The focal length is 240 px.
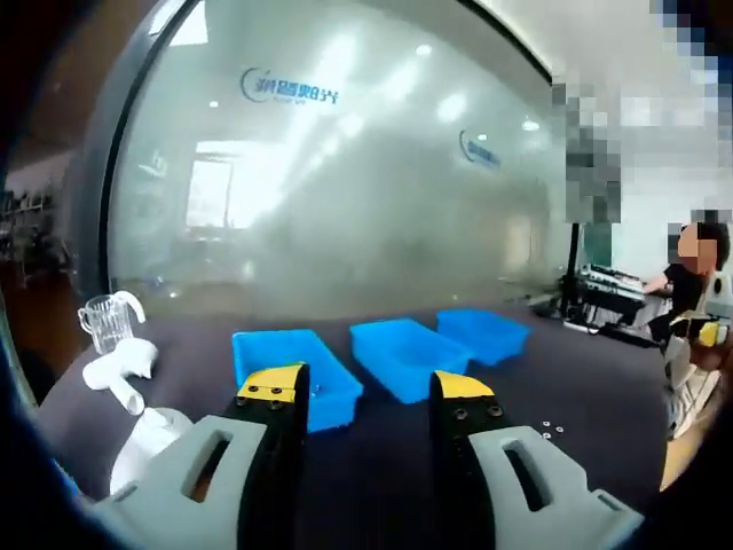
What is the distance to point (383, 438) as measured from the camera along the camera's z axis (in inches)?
7.93

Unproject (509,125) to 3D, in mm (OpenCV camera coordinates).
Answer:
(565, -584, 777)

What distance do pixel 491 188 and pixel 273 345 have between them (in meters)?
0.820

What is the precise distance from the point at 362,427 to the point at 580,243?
96.2 centimetres

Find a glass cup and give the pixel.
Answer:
[107, 324]

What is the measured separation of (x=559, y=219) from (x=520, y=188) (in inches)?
21.79

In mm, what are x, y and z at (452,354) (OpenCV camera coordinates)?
(117, 131, 329)

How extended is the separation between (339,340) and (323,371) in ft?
0.526

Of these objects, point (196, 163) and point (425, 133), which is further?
point (425, 133)

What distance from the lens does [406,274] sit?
648 mm

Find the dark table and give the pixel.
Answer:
(597, 378)

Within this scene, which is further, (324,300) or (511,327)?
(324,300)

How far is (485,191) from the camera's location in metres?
0.747

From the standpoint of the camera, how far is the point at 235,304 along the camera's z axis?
0.459 metres

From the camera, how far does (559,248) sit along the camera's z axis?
1.171 m

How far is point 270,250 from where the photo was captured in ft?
1.568

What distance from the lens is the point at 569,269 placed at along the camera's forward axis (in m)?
0.745

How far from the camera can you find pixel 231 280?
1.472ft

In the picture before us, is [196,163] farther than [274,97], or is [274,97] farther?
[274,97]
